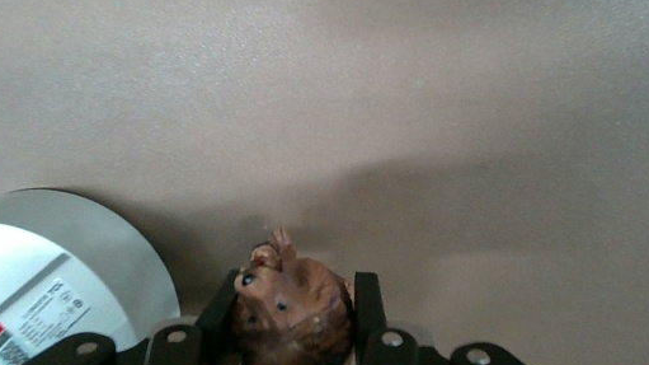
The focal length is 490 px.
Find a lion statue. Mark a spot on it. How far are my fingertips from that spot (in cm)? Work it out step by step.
Where the fingertips would meet: pixel (300, 320), depth ≈ 16.4 cm
Lion statue: pixel (292, 321), depth ≈ 11.8 cm
Forward = object depth - fingertip depth = 11.8 - 16.4 = -4.6 cm
Right of the fingertips ≈ 0.1 cm
Down from the fingertips ≈ -1.7 cm
Total distance = sqrt(forward^2 + right^2 + down^2) = sqrt((-4.6)^2 + 0.1^2 + (-1.7)^2) = 4.9 cm
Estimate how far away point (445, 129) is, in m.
0.19
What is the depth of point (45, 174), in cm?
21.2
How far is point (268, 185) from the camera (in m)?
0.20
